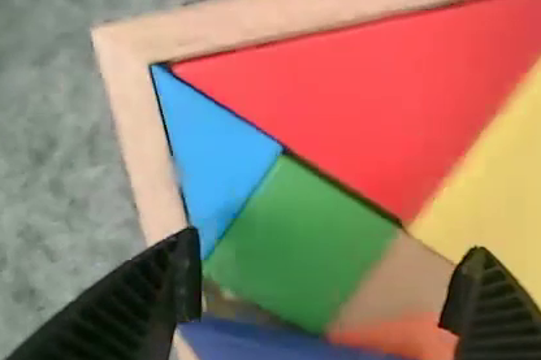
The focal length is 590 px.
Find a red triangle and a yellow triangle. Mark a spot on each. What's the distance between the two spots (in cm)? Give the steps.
Red triangle: pixel (381, 103), depth ≈ 13.6 cm
Yellow triangle: pixel (523, 195), depth ≈ 14.7 cm
Difference in the image plane ≈ 4.4 cm
Depth difference = 14.7 − 13.6 = 1.1 cm
Total distance = √(difference in the image plane² + depth difference²) = √(4.4² + 1.1²) = 4.5 cm
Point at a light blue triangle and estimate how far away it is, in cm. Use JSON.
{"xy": [223, 156], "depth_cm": 13.7}
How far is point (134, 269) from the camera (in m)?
0.11
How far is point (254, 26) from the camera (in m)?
0.13
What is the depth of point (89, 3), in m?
0.14
